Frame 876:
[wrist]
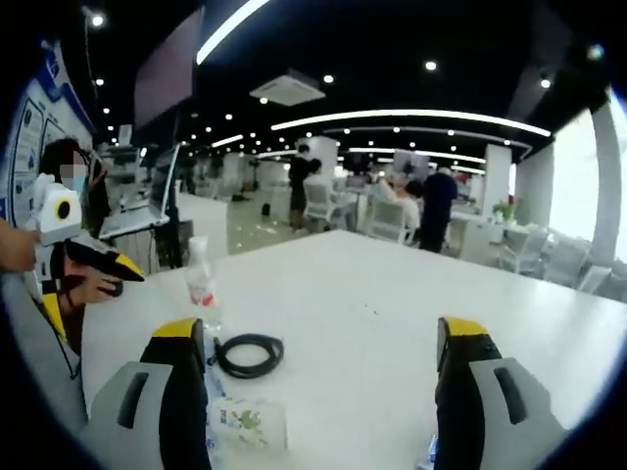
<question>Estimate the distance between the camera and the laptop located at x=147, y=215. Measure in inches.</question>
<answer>22.1</answer>
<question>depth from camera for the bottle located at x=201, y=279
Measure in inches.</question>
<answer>11.5</answer>
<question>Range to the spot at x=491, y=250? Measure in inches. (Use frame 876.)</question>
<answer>83.2</answer>
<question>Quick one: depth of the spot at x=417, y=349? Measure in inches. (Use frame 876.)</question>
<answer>12.0</answer>
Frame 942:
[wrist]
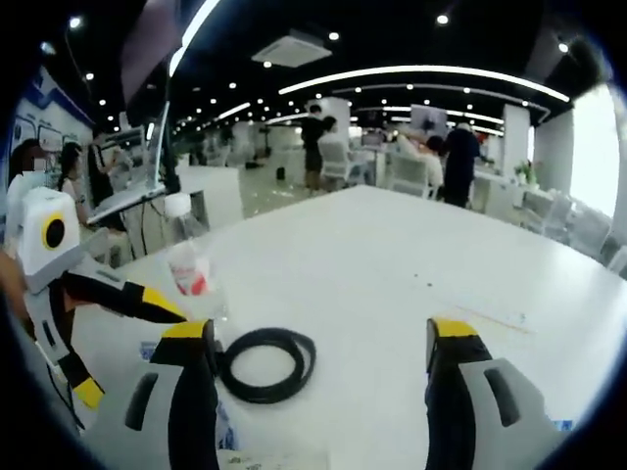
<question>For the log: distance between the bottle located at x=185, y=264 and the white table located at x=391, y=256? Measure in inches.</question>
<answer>14.3</answer>
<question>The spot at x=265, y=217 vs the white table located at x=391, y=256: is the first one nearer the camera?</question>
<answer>no</answer>
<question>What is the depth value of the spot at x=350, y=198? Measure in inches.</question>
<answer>31.5</answer>
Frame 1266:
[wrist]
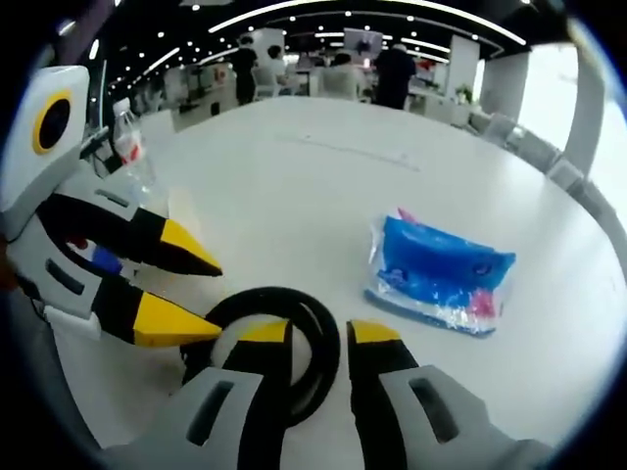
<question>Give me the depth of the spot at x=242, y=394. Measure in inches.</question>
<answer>1.8</answer>
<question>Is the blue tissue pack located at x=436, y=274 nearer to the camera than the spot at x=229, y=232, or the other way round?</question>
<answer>blue tissue pack located at x=436, y=274</answer>
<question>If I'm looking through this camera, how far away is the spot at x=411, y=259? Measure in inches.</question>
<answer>6.2</answer>
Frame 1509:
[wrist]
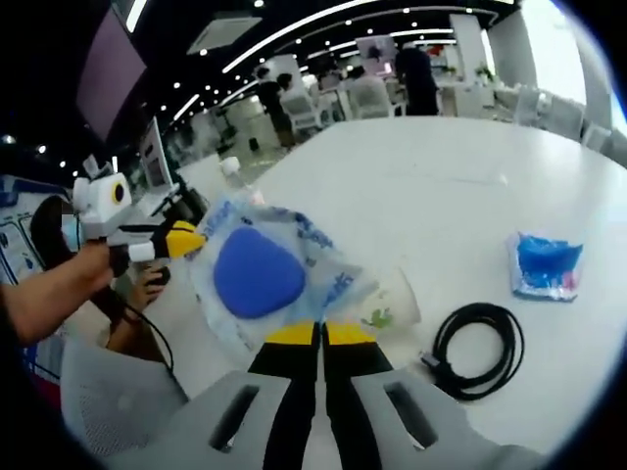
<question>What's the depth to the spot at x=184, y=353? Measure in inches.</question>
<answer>9.5</answer>
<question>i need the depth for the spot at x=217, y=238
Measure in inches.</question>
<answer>8.4</answer>
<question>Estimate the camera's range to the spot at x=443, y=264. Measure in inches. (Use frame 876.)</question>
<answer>28.2</answer>
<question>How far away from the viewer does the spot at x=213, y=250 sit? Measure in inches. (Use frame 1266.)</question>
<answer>7.4</answer>
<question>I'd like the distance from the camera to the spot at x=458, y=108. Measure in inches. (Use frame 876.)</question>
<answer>103.9</answer>
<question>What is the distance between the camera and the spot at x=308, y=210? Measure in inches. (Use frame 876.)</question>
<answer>122.3</answer>
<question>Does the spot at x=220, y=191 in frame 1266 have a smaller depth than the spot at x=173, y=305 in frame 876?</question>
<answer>yes</answer>
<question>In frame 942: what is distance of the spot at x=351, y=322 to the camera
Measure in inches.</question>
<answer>9.9</answer>
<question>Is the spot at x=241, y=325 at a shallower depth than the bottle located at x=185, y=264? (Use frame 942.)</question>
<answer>no</answer>
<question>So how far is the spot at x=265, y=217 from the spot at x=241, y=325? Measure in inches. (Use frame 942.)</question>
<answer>16.1</answer>
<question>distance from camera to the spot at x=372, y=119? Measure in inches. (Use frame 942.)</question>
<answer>115.0</answer>
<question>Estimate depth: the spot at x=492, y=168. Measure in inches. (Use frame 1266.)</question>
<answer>14.8</answer>
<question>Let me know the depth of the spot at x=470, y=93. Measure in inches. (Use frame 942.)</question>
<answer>123.5</answer>
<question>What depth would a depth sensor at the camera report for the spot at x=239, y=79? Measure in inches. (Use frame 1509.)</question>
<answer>153.7</answer>
